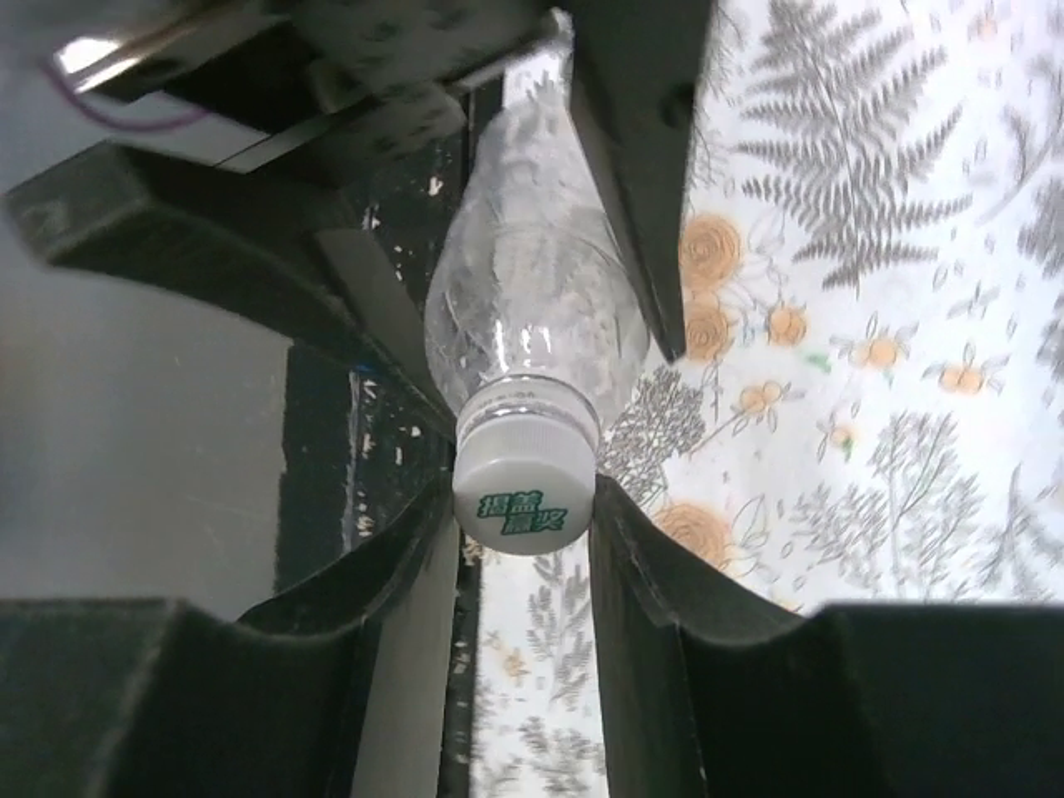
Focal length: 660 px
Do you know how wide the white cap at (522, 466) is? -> Just about 3 centimeters.
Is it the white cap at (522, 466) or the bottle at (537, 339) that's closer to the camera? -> Going with the white cap.
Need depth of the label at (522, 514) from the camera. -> Looks like 13 centimeters.
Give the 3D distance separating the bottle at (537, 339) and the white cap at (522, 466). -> They're about 4 centimeters apart.
